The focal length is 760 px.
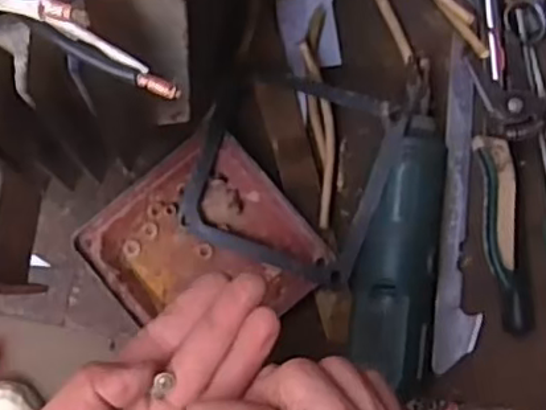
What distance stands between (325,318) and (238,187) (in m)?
0.102

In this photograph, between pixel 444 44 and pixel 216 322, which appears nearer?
pixel 216 322

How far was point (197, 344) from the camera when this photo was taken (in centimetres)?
34.0

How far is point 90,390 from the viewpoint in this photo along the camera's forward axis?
0.330 meters

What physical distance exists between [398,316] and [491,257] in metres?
0.067

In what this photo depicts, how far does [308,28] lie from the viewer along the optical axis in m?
0.519

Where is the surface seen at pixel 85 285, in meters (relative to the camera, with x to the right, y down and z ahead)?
(-0.123, 0.052, 0.491)

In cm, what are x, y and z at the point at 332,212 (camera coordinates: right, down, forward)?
(3.9, 0.5, 50.5)

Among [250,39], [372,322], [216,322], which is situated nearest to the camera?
[216,322]

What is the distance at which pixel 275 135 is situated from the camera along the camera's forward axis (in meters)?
0.509

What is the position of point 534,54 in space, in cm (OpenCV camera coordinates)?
(17.5, -10.0, 52.9)

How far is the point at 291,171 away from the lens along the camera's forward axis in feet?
1.660

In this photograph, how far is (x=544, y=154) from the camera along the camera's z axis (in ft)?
1.679

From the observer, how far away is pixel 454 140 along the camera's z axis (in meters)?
0.524

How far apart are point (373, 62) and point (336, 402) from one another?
288 millimetres

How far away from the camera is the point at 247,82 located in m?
0.508

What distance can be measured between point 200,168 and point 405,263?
0.143 metres

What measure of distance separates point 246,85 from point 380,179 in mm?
110

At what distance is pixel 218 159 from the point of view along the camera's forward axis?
50.0 centimetres

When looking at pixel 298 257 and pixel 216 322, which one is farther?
pixel 298 257

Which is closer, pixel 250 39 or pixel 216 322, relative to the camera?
pixel 216 322

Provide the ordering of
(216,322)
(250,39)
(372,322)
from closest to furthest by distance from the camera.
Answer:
1. (216,322)
2. (372,322)
3. (250,39)

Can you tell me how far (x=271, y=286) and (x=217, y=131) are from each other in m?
0.106
